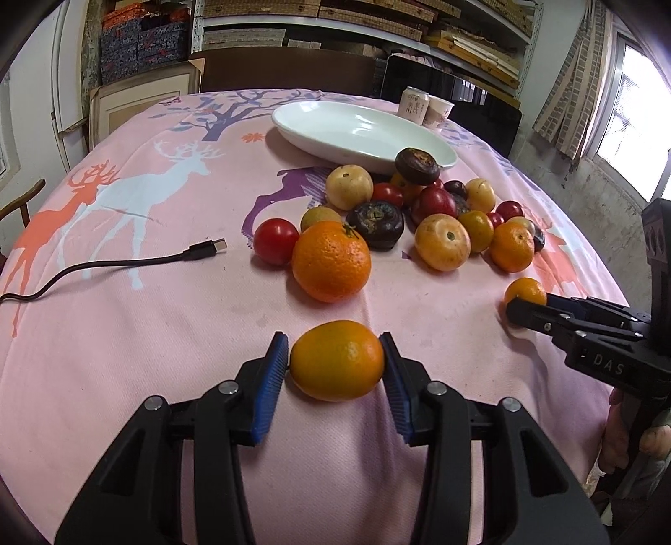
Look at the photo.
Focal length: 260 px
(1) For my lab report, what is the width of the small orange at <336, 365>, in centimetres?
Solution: I'd put it at 4.0 centimetres.
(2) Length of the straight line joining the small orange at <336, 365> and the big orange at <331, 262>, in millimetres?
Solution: Somewhere around 52 millimetres.
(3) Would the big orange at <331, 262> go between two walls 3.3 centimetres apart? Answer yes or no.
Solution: No
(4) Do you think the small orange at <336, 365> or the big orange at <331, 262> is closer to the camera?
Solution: The small orange is closer.
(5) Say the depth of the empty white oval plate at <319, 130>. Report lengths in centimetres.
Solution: The camera is 33.0 centimetres from the empty white oval plate at <319, 130>.
